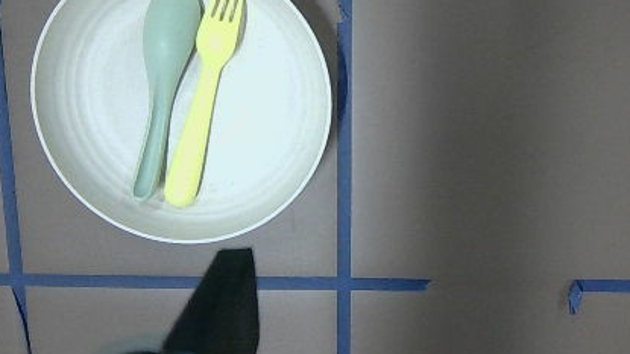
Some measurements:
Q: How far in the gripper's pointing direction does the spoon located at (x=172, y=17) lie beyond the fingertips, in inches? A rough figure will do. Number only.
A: 12
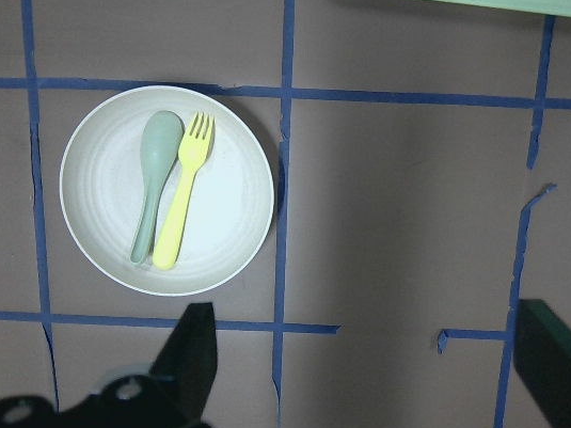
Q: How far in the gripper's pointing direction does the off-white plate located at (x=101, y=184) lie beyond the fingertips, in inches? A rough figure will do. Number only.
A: 12
